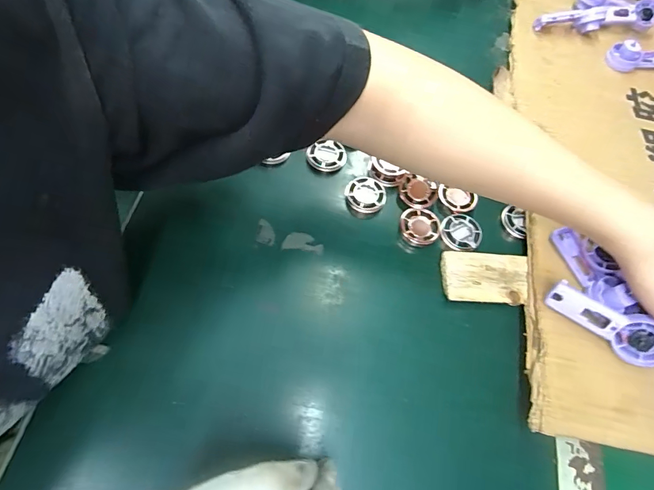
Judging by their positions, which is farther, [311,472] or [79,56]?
[311,472]

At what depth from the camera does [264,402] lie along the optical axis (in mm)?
310

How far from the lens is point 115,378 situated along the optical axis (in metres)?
0.305

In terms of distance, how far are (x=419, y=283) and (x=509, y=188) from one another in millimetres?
125

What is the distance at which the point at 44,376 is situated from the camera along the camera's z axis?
251 mm

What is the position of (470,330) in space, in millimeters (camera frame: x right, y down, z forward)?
(126, 75, 343)

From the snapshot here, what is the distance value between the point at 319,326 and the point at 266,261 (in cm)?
7.6

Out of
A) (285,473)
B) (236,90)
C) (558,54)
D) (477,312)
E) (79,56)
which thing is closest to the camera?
(79,56)

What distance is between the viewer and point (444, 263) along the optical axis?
362 mm

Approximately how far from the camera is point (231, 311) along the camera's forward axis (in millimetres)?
336

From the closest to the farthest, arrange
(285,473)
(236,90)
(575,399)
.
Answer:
(236,90)
(285,473)
(575,399)

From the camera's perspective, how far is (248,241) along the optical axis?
0.361 metres

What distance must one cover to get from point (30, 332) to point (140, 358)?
90 mm

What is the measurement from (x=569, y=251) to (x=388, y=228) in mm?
168

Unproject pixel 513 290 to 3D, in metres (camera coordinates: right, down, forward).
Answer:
(0.169, 0.041, 0.353)

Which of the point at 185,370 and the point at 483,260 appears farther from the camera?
the point at 483,260

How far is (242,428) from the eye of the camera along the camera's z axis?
0.297 m

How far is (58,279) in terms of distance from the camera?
243 millimetres

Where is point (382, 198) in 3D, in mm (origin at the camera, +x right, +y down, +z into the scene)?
(56, -47, 390)

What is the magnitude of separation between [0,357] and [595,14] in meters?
0.717

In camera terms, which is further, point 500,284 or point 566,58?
point 566,58

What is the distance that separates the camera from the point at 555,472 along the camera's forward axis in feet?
1.004
